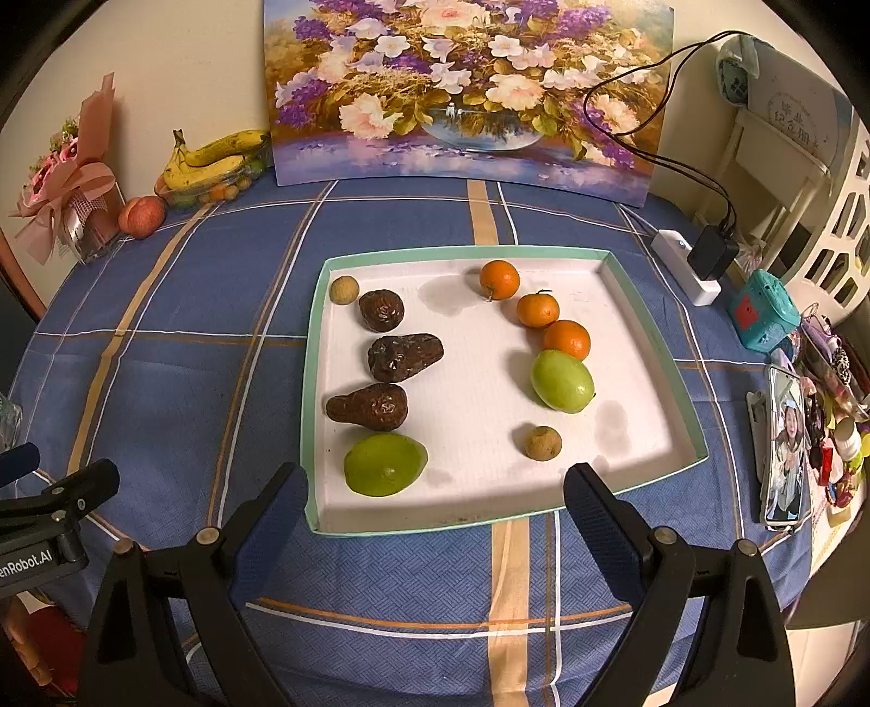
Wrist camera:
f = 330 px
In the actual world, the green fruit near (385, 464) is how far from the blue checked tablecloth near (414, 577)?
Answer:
76mm
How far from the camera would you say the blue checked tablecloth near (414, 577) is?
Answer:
180mm
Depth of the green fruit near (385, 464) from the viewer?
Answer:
189mm
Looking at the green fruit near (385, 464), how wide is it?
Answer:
50mm
